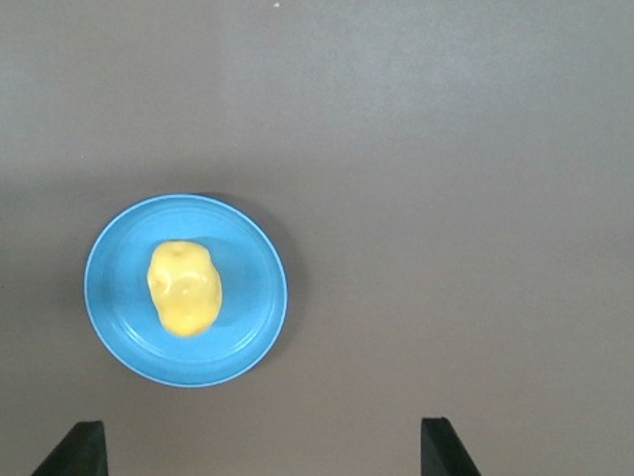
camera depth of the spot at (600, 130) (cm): 51.0
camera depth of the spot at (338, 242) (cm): 53.1
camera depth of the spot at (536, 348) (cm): 55.9
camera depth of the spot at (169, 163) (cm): 51.0
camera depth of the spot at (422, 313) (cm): 54.8
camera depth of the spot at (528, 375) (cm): 56.7
